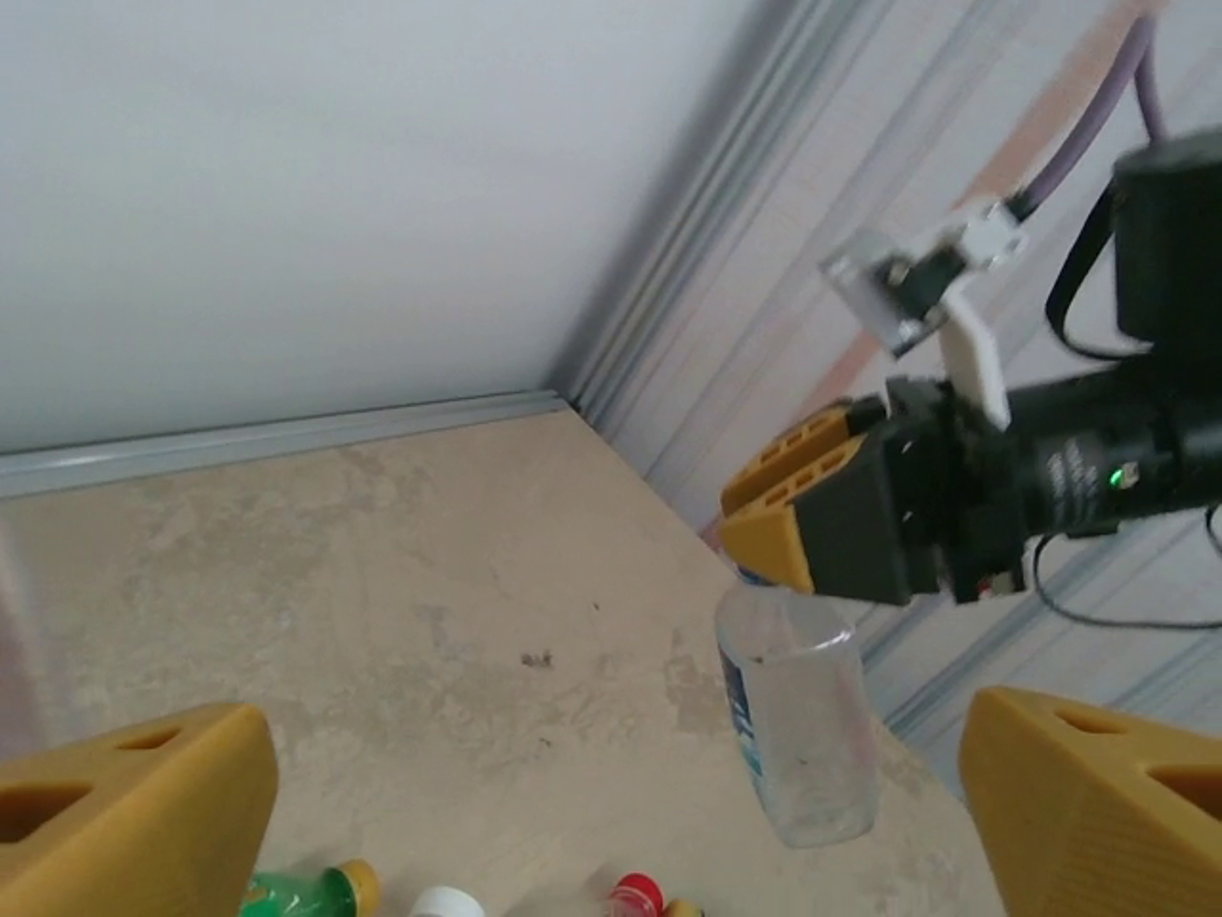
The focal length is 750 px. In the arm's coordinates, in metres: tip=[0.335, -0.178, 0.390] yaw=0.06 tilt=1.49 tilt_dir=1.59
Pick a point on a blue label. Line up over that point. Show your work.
Blue label: at (736, 692)
Going straight down, the gripper lands: below the image
Offset right in the image ≈ 0.128 m
Offset up in the image ≈ 0.155 m
Image right, in the arm's axes = (cos(yaw), sin(yaw)) = (cos(0.06), sin(0.06)) = (0.998, 0.060)
Image up, in the arm's axes = (-sin(yaw), cos(yaw)) = (-0.060, 0.998)
Move = offset right × image right + offset up × image up = 0.128 × (0.998, 0.060) + 0.155 × (-0.060, 0.998) = (0.118, 0.162) m
New position = tip + move = (0.335, -0.178) + (0.118, 0.162) = (0.453, -0.016) m
Distance to move = √(0.118² + 0.162²) = 0.200 m
Lined up to begin with (within 0.02 m)? 0.200 ≥ 0.02, so no
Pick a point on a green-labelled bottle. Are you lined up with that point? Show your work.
Green-labelled bottle: at (346, 889)
Going straight down, the gripper lands: below the image
Offset right in the image ≈ 0.022 m
Offset up in the image ≈ 0.146 m
Image right, in the arm's axes = (cos(yaw), sin(yaw)) = (cos(0.06), sin(0.06)) = (0.998, 0.060)
Image up, in the arm's axes = (-sin(yaw), cos(yaw)) = (-0.060, 0.998)
Move = offset right × image right + offset up × image up = 0.022 × (0.998, 0.060) + 0.146 × (-0.060, 0.998) = (0.013, 0.147) m
New position = tip + move = (0.335, -0.178) + (0.013, 0.147) = (0.348, -0.031) m
Distance to move = √(0.013² + 0.147²) = 0.148 m
Lined up (within 0.02 m)? 0.148 ≥ 0.02, so no
